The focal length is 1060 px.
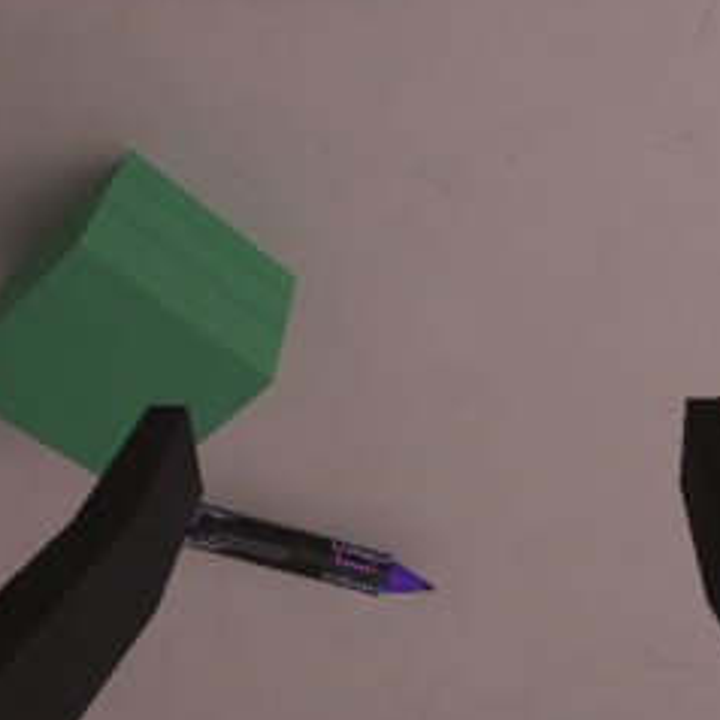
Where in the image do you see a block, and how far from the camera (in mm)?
(128,322), 234 mm

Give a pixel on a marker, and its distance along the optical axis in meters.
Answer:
(297, 552), 0.321 meters

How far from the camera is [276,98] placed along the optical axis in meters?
0.244

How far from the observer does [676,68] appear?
0.755ft

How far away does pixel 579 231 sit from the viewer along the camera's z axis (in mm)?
259

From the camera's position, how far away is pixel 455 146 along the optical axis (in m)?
0.247

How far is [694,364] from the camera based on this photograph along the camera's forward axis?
28.1 cm

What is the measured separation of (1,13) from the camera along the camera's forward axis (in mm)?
238

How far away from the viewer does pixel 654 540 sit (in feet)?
1.065
